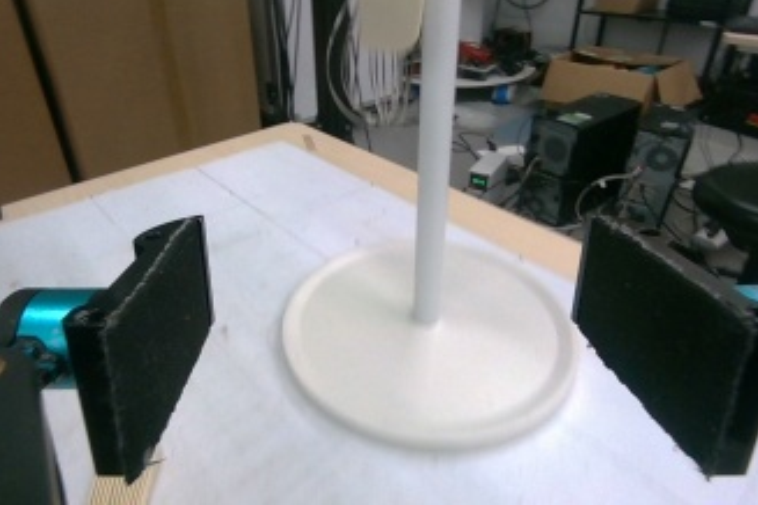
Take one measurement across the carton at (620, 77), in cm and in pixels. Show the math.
Real span ≈ 66.9 cm
Edge pixels: (546, 75), (694, 79)
Apparent span = √((694 − 546)² + (79 − 75)²) = 148 px
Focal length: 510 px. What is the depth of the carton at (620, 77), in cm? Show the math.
Depth = focal length × real span / apparent span = 510 × 66.9 / 148 = 230.5 cm
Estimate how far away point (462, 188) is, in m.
2.01
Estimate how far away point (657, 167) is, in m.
1.55
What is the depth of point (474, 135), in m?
2.48
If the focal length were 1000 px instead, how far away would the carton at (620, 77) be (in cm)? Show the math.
Depth = focal length × real span / apparent span = 1000 × 66.9 / 148 = 452.0 cm
